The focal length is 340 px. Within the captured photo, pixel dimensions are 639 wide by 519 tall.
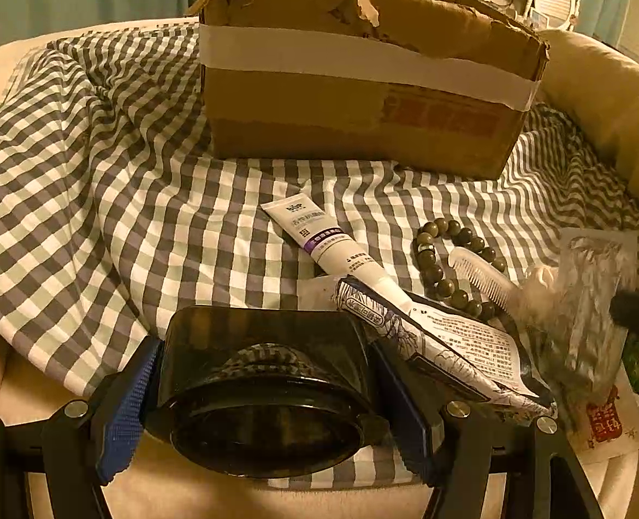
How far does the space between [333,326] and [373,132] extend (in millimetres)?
176

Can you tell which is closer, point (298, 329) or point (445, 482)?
point (445, 482)

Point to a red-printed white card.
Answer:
(613,422)

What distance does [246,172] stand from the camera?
0.226m

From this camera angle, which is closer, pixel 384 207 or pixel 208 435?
pixel 208 435

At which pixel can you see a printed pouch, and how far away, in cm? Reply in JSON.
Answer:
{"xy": [454, 345], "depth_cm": 15.1}

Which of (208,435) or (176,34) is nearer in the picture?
(208,435)

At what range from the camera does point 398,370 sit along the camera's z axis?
0.092 meters

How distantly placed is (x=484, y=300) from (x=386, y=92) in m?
0.150

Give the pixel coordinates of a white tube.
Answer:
(329,242)

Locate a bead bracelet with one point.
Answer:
(443,242)

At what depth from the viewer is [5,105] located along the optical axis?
149 millimetres

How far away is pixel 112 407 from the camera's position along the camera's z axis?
6.4 cm

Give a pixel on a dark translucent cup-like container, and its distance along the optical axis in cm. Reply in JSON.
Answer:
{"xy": [263, 389], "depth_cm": 7.7}

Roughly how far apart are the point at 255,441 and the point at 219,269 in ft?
0.326

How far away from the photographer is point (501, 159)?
25.9cm

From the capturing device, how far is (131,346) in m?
0.142

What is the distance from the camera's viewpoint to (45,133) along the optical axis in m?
0.160

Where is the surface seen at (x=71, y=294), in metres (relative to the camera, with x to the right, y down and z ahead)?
(-0.120, 0.019, 0.131)

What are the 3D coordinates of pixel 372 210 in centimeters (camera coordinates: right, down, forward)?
(3.7, -3.3, 22.6)

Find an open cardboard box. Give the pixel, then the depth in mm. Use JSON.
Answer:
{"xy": [367, 83], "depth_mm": 197}

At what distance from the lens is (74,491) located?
0.039m

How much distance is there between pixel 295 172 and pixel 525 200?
0.222 metres
